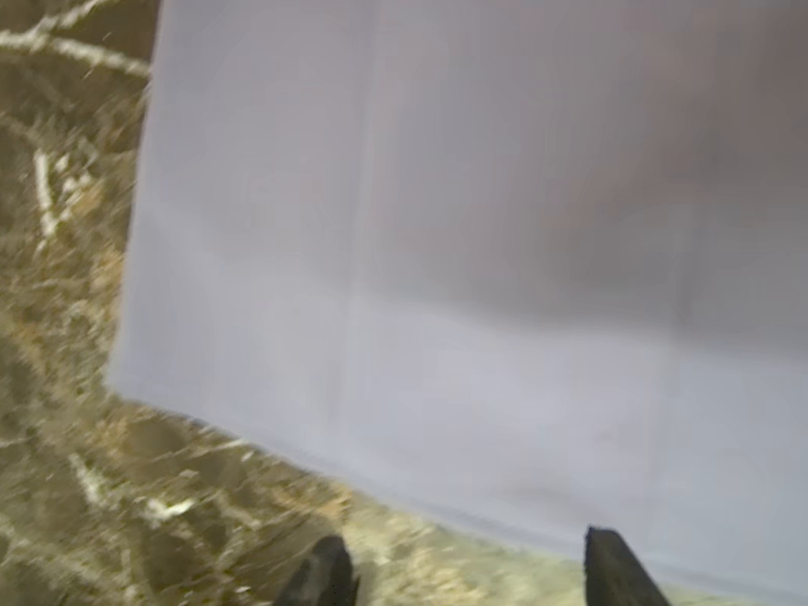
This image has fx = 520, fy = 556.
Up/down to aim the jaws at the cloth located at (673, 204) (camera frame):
Up
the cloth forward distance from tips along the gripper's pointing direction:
102 millimetres
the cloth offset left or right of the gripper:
68 millimetres right
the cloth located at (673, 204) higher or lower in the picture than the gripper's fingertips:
Higher
